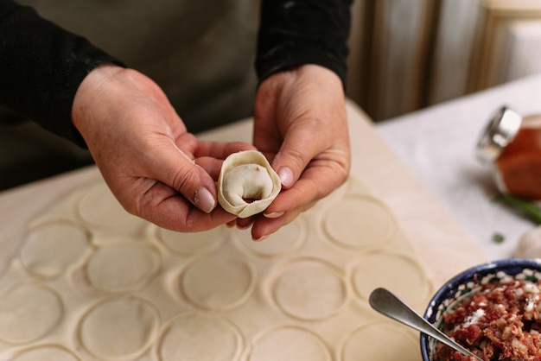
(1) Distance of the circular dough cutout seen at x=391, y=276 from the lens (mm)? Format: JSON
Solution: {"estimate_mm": 703}
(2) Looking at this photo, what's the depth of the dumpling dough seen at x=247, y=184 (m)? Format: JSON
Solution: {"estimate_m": 0.614}
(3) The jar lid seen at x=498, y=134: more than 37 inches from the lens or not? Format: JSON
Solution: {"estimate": false}
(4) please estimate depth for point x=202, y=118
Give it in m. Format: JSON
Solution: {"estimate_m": 0.957}
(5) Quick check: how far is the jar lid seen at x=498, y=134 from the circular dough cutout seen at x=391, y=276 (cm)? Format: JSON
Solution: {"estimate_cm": 16.3}
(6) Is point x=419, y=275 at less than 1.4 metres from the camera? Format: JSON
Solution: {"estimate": true}
